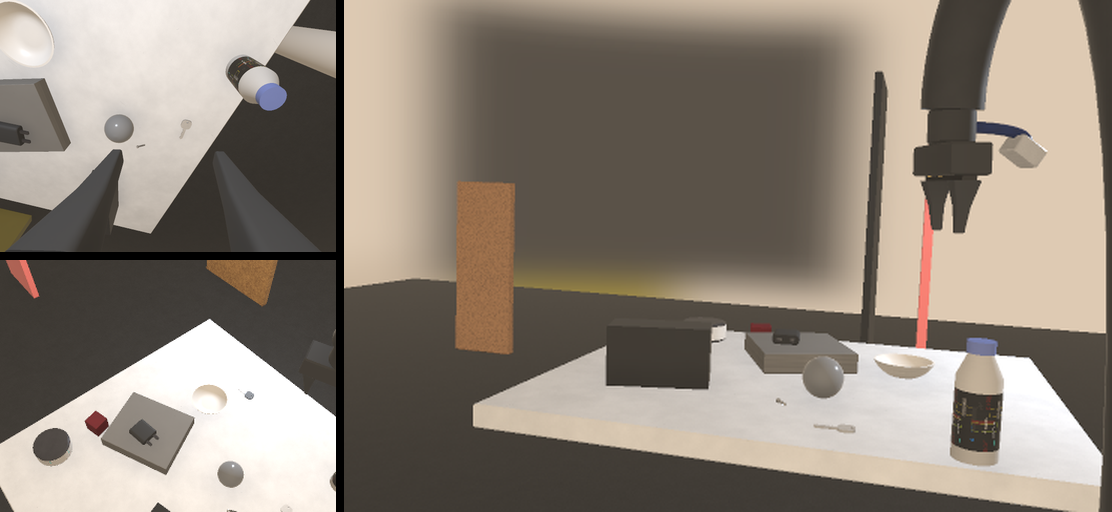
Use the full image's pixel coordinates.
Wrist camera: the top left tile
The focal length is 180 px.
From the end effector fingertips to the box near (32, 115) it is 13.6 in.
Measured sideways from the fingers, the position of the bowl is 9.3 in to the left.
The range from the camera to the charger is 13.7 in.
